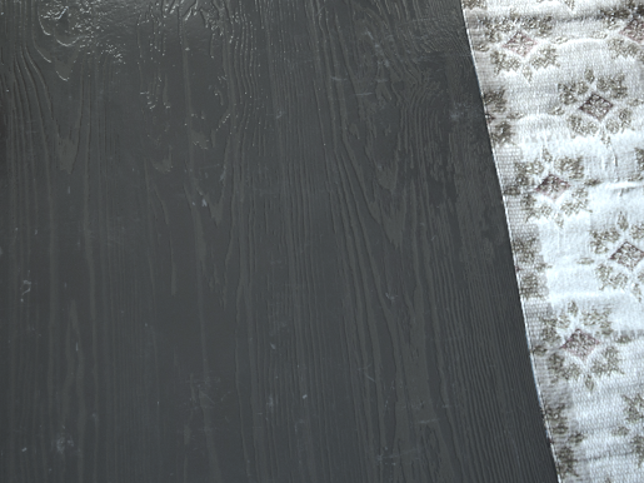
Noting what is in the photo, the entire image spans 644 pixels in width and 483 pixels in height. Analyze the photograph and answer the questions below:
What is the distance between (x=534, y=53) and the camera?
1901 millimetres

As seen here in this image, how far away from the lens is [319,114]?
1883 millimetres

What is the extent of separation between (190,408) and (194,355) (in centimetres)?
8

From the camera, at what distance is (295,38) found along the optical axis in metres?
1.93

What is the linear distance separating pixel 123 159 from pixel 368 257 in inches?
17.6

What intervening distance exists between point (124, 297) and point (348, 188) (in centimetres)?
41

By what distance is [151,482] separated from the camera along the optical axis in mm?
1687

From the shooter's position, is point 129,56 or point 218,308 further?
point 129,56

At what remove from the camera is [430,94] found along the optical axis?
6.20ft

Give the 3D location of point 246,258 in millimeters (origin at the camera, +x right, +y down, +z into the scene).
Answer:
(-122, 27, 1801)

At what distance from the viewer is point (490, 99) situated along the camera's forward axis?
6.14 feet

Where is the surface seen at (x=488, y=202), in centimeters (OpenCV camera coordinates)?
(27, -7, 182)

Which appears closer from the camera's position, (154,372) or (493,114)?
(154,372)

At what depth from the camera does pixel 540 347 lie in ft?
5.68

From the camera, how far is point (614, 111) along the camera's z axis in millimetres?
1862

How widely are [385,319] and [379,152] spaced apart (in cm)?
29

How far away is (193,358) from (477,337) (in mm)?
443

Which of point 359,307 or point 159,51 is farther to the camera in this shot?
point 159,51

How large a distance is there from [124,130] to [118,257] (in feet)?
0.75

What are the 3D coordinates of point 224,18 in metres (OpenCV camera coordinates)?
(-0.17, -0.40, 1.95)

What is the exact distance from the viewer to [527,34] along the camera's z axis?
1915 millimetres
